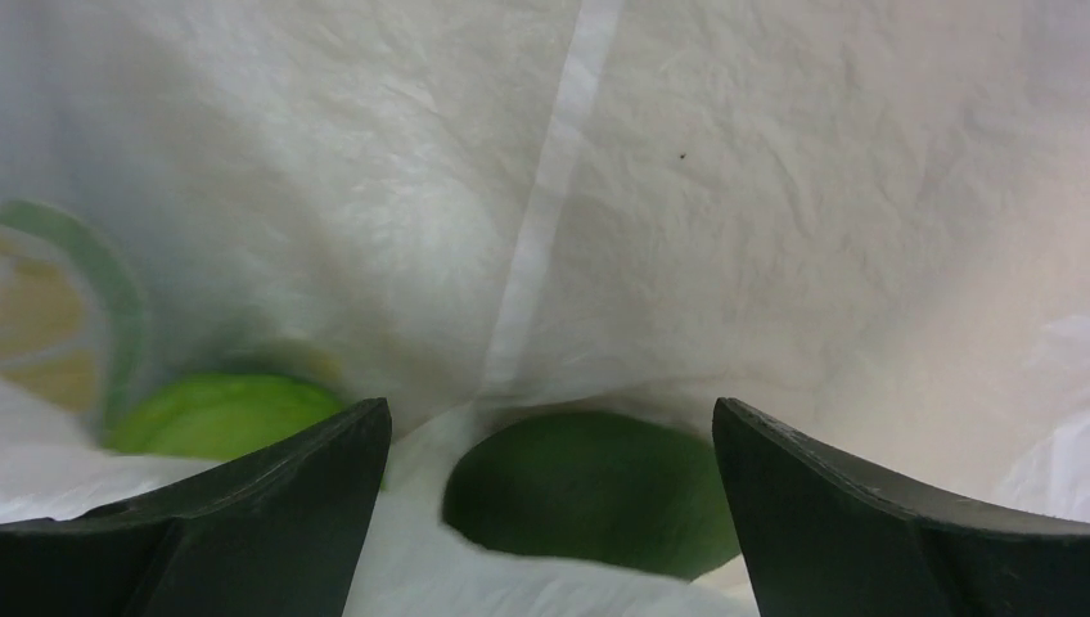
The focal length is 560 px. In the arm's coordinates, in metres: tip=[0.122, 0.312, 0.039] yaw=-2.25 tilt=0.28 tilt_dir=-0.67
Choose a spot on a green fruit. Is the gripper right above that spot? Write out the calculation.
Green fruit: at (214, 417)
Spot straight below the gripper: (549, 351)
Error right in the image ≈ -0.094 m
Error up in the image ≈ -0.005 m
Image right, in the arm's axes = (cos(yaw), sin(yaw)) = (cos(-2.25), sin(-2.25)) = (-0.628, -0.778)
Image up, in the arm's axes = (-sin(yaw), cos(yaw)) = (0.778, -0.628)
Move = error right × image right + error up × image up = -0.094 × (-0.628, -0.778) + (-0.005) × (0.778, -0.628) = (0.055, 0.076) m
Target = tip + move = (0.122, 0.312) + (0.055, 0.076) = (0.177, 0.388) m
Length of the move = √(0.055² + 0.076²) = 0.094 m
Lined up (within 0.02 m)? 0.094 ≥ 0.02, so no
